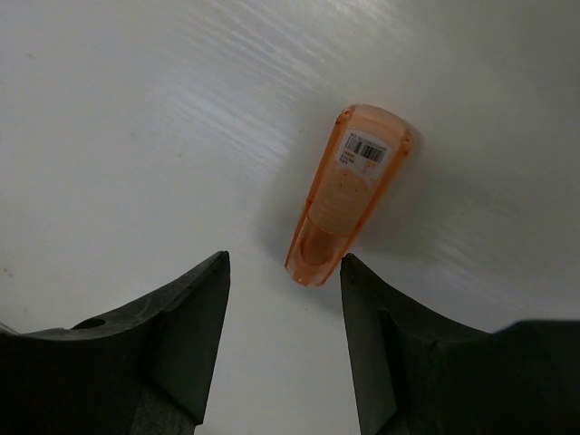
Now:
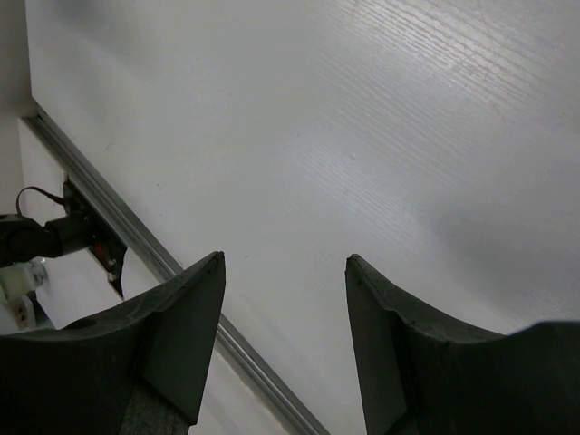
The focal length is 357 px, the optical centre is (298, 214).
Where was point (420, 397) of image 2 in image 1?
on the gripper
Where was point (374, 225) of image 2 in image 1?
hidden
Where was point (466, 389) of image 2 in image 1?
on the gripper
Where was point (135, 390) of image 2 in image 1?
on the gripper
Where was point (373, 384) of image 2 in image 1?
on the gripper
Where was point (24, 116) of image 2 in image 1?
out of view
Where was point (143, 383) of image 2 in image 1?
on the gripper
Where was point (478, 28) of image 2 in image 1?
out of view
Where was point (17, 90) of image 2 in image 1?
out of view
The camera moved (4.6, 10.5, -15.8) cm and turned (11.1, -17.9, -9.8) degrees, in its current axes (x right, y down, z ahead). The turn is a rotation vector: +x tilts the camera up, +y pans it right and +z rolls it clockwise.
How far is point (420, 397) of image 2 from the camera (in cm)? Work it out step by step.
Match in image 1: it moves with the camera, so can't triangulate
Estimated depth ≈ 6.0 cm
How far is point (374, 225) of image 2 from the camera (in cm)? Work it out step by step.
Match in image 1: hidden, so can't triangulate
Estimated depth ≈ 28.2 cm
